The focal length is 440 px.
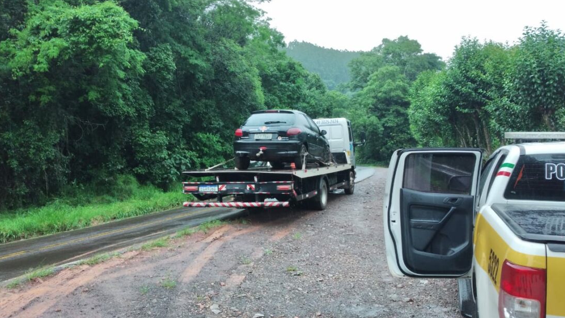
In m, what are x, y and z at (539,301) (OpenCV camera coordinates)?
(1.26, 0.70, 2.16)

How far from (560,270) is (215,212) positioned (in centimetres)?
1104

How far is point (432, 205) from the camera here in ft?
14.0

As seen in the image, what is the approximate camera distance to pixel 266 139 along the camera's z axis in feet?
33.1

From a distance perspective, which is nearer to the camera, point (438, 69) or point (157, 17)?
point (157, 17)

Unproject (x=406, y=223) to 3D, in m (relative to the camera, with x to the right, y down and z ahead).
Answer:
(1.20, 0.62, 4.28)

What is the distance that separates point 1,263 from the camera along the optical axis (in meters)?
7.58

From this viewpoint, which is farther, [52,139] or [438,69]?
[438,69]

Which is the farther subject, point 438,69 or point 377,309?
point 438,69

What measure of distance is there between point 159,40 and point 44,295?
15465 millimetres

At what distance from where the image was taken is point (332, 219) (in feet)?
34.0

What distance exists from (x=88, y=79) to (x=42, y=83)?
1514 mm

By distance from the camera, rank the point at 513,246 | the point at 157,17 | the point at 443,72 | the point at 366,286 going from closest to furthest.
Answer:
the point at 513,246, the point at 366,286, the point at 157,17, the point at 443,72

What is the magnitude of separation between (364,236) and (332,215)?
2369 millimetres

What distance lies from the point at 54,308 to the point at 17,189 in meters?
10.1

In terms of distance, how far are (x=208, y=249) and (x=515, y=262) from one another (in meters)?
5.88

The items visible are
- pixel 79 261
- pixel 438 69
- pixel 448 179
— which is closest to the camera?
pixel 448 179

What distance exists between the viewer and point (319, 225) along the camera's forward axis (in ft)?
31.5

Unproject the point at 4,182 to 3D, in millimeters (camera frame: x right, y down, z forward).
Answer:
(-8358, 719, 13412)

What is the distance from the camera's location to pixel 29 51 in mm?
12141

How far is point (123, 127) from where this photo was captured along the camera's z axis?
57.8 ft

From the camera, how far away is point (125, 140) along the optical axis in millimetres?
17944

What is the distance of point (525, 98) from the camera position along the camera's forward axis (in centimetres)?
1278
